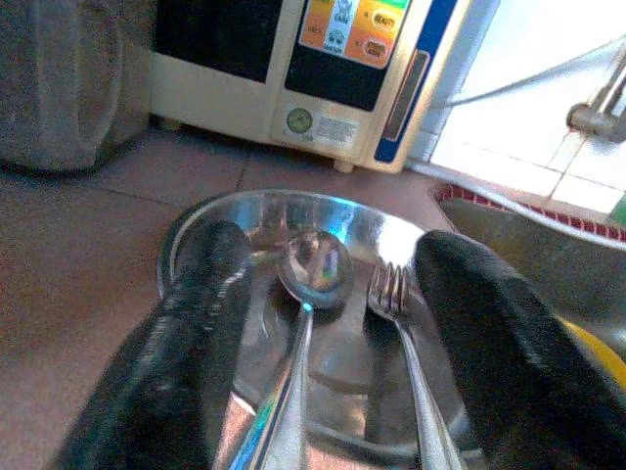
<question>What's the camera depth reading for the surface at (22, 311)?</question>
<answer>around 13.9cm</answer>
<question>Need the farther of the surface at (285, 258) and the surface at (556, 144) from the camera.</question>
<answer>the surface at (556, 144)</answer>
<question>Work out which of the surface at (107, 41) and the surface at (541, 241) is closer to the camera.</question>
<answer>the surface at (107, 41)</answer>
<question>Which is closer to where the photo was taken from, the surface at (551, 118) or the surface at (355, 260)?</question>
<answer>the surface at (355, 260)</answer>
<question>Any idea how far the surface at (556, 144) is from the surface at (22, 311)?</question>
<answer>around 56.3cm</answer>
